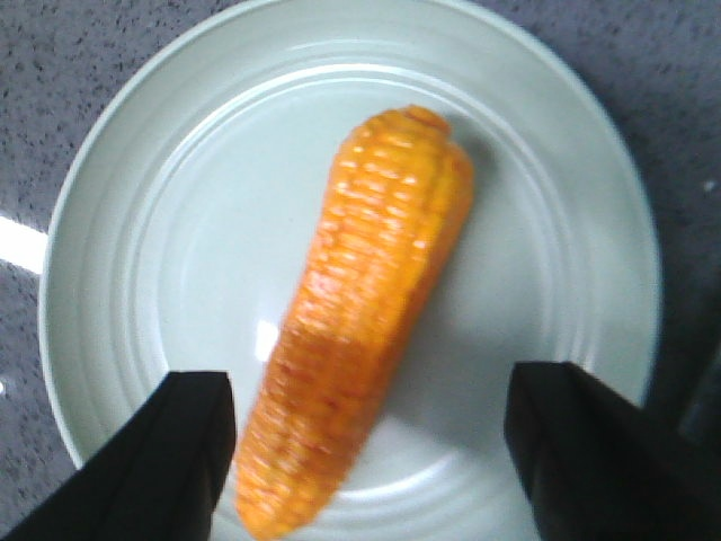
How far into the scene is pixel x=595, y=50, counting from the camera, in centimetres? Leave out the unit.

17.7

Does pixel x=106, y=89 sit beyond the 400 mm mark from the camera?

No.

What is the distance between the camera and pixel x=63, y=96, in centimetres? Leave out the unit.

22.7

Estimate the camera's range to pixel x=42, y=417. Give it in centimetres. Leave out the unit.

22.1

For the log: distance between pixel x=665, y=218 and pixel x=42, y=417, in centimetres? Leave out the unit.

23.5

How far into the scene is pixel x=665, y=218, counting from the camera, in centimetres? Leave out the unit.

16.9

